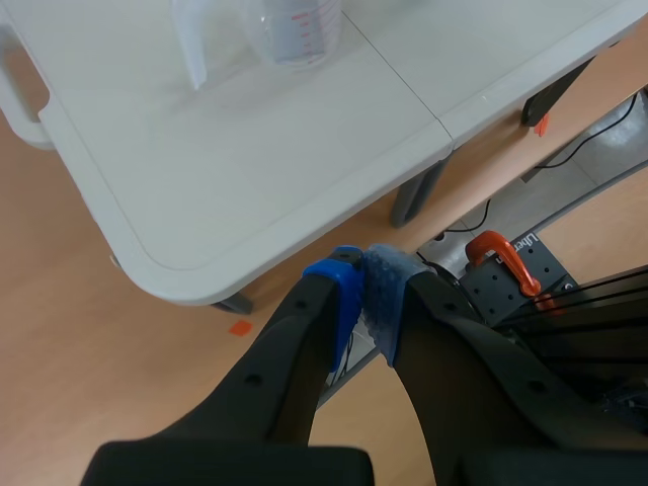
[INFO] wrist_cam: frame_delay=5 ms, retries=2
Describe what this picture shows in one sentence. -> A black gripper with blue on its fingertips is held beside a white folding table with a clear measuring cup on it, above a wood-coloured surface.
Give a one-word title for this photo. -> Gripper
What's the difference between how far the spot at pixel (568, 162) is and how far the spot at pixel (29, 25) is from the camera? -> 91.0 cm
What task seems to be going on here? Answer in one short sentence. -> The task isn't clear, as the gripper's fingers are together and it doesn't seem to be handling anything.
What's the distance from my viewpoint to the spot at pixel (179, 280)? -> 30.1 cm
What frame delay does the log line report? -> 5 ms
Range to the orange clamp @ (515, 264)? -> 48.3 cm
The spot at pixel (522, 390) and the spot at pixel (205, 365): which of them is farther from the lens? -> the spot at pixel (205, 365)
